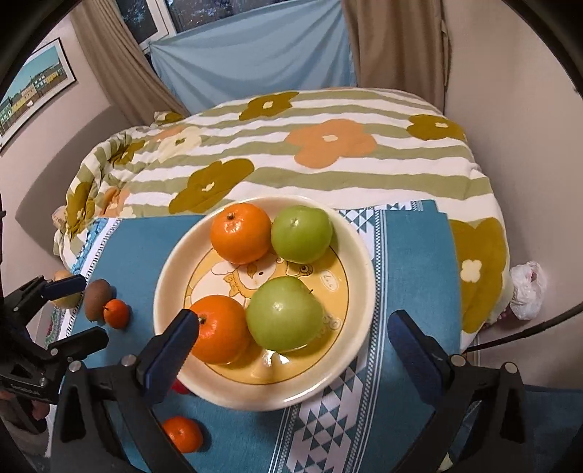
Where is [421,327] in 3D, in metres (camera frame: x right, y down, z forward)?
(0.105, 0.064, 0.152)

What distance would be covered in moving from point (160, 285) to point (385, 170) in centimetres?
55.0

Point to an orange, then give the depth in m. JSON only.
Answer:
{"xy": [218, 329], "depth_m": 0.144}

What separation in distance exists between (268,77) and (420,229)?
1405 millimetres

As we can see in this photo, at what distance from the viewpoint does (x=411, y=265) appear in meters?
0.183

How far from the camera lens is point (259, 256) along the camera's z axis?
206 millimetres

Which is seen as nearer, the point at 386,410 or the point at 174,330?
the point at 174,330

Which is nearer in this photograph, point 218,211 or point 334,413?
point 334,413

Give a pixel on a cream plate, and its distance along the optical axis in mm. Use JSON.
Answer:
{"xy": [357, 254], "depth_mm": 175}

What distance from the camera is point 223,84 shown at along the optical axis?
1139 mm

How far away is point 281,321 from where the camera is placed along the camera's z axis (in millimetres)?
136

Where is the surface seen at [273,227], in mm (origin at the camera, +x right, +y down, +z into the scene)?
(-16, -19, 193)

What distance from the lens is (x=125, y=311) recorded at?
0.212 metres

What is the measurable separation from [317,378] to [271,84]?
151.3 centimetres

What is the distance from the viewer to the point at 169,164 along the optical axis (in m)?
0.807

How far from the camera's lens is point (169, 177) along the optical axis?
0.755 metres

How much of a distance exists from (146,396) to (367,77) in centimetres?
136.9

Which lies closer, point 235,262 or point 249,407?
point 249,407

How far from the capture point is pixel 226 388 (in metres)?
0.143
